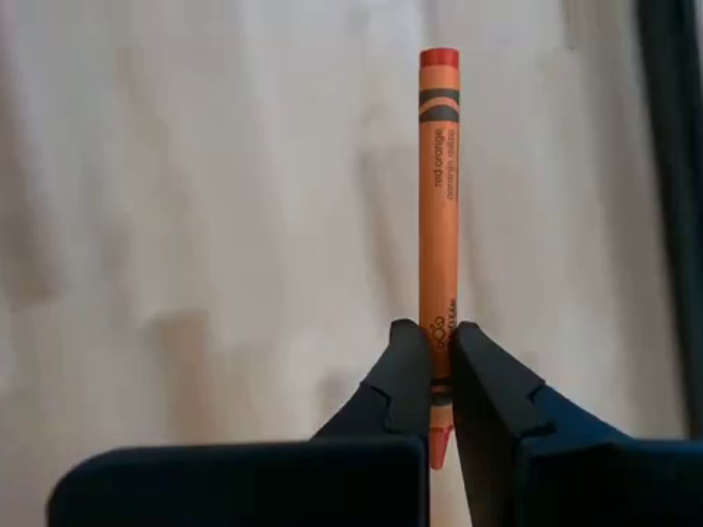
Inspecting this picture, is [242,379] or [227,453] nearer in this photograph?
[227,453]

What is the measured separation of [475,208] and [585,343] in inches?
3.35

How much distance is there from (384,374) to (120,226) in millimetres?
230

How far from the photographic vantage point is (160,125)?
25.5cm

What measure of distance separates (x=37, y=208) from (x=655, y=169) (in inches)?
12.54

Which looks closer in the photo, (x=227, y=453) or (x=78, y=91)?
(x=227, y=453)

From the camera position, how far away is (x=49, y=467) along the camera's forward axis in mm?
292

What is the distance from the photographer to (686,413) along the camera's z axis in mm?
212

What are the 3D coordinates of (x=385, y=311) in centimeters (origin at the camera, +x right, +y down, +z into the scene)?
(1.8, 2.4, 23.9)

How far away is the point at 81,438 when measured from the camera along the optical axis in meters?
0.286

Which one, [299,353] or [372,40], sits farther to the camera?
[299,353]

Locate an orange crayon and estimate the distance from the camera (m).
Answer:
(437, 191), 0.097 m

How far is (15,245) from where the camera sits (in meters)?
0.281

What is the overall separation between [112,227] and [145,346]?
66 millimetres

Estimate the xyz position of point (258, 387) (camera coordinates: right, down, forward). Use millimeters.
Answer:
(-49, 66, 259)

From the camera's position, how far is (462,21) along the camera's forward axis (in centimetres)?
21.7

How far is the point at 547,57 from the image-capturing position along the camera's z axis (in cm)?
21.0

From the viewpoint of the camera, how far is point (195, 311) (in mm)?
262
